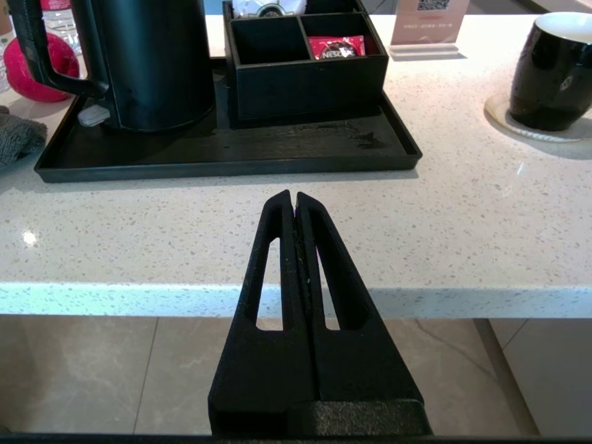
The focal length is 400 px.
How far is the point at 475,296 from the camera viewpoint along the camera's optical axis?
0.990 feet

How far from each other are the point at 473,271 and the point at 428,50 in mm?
437

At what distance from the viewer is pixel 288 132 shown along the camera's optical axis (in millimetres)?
429

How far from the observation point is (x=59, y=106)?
1.487 feet

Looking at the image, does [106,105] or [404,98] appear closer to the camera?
[106,105]

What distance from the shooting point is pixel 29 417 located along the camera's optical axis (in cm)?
101.4

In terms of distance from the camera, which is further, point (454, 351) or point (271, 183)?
point (454, 351)

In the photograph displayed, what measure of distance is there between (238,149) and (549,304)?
292 millimetres

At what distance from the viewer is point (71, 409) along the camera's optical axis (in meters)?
1.04

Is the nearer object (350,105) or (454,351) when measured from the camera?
(350,105)

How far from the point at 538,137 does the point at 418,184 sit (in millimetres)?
172

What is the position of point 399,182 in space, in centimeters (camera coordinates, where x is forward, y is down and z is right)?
(38.4, -3.6, 9.5)

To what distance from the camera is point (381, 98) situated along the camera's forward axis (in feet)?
1.55

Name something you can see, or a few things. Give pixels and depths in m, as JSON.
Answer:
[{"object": "cup", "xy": [563, 67], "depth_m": 0.411}, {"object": "kettle", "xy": [141, 61], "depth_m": 0.364}]

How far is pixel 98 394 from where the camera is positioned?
1068mm

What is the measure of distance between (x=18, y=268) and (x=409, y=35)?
59.1 centimetres

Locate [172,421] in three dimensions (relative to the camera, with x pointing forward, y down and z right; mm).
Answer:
(1032, 528, -326)

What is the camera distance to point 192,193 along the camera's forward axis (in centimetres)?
35.4
